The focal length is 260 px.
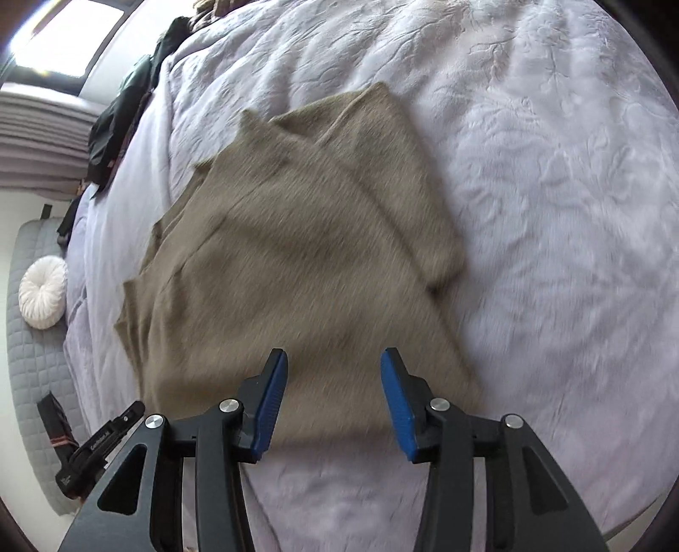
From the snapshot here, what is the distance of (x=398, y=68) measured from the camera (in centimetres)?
15.0

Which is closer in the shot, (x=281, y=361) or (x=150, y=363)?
(x=281, y=361)

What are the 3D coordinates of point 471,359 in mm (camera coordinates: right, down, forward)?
(82, 43, 133)

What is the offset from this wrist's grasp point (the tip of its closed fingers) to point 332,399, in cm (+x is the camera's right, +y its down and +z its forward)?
(-0.1, 4.1, 3.9)

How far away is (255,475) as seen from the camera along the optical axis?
0.667 feet

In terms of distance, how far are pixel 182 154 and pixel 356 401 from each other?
0.365 meters

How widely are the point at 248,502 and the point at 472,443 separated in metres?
0.284

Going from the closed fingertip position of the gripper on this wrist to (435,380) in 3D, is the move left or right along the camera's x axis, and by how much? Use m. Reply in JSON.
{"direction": "right", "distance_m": 0.058}

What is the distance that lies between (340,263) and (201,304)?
0.147m

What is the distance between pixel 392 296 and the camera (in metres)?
0.156

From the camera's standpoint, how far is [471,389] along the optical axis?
0.124 metres

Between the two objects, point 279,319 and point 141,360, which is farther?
point 141,360

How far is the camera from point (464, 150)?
0.140 meters

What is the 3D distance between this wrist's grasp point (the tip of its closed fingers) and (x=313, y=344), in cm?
5.1

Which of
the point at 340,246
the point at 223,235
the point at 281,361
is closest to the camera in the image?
the point at 281,361

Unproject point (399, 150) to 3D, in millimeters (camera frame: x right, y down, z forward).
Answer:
(46, -94, 158)

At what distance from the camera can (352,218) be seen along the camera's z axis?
17.1 cm

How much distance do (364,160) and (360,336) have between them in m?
0.122

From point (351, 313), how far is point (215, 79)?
406 mm

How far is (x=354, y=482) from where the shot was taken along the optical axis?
0.519 ft

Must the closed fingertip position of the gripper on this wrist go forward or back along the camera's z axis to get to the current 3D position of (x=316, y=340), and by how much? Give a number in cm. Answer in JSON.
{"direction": "forward", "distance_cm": 4.9}

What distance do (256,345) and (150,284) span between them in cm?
20.5

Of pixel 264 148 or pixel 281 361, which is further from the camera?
pixel 264 148

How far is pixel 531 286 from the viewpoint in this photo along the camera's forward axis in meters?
0.121

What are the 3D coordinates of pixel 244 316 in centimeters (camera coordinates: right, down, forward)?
(-7.3, 2.5, 20.7)

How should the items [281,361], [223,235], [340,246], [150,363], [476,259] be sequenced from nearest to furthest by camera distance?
1. [281,361]
2. [476,259]
3. [340,246]
4. [223,235]
5. [150,363]

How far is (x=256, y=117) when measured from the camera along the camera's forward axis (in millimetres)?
209
